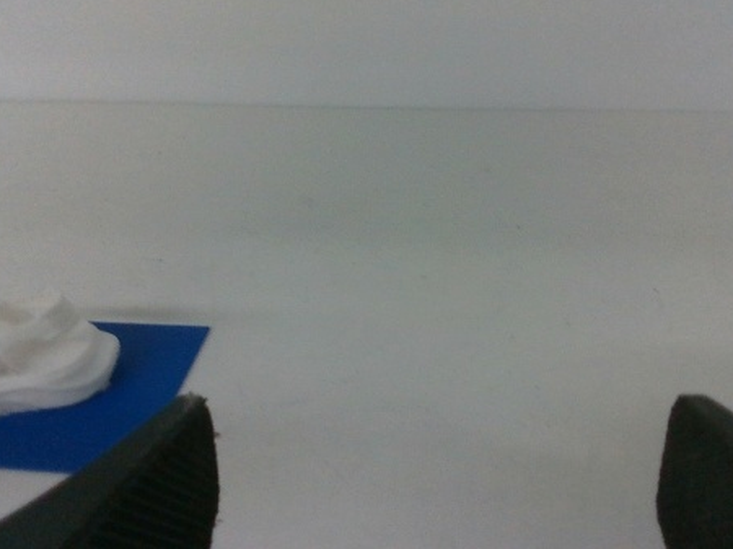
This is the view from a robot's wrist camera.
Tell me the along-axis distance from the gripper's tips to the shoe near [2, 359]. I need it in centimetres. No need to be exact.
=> 21 centimetres from the fingertips.
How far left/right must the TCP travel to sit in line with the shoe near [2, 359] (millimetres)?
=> For the shoe near [2, 359]: 195 millimetres to the left.
